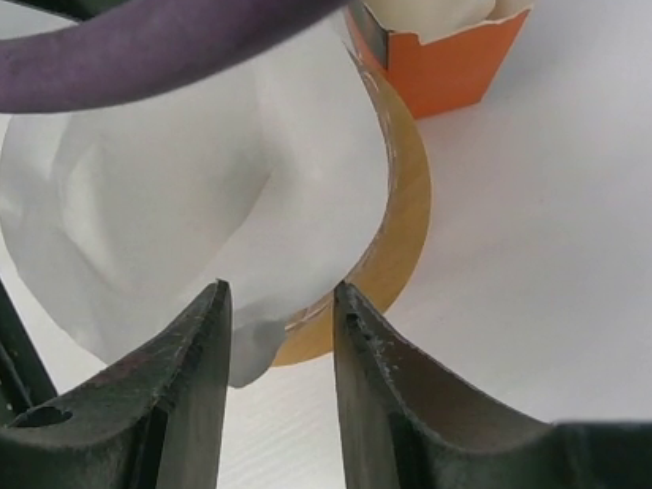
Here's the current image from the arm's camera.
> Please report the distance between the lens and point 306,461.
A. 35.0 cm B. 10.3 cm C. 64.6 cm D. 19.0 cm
A
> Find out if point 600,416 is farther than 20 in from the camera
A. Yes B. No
B
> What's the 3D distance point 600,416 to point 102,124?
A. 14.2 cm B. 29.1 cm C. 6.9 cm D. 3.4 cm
B
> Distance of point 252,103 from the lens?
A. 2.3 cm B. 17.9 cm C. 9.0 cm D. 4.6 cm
B
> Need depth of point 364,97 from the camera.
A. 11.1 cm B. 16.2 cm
B
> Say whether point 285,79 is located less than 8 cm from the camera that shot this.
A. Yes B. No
B
